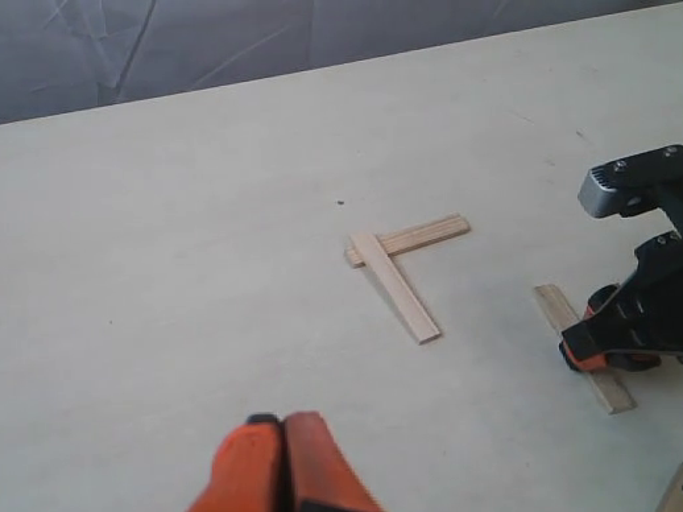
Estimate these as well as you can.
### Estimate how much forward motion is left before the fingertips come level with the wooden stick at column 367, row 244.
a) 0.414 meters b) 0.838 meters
a)

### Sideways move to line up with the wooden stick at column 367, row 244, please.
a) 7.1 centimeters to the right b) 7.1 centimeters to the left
a)

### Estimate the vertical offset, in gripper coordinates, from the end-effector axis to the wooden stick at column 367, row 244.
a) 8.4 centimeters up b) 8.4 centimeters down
b)

